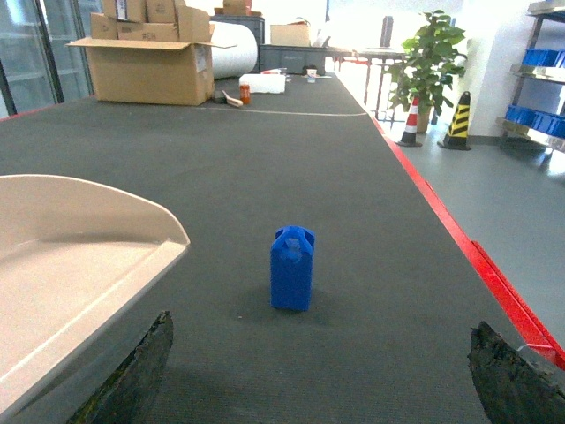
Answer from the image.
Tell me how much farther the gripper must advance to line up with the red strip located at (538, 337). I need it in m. 0.156
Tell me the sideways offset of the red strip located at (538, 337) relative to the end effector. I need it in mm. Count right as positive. 219
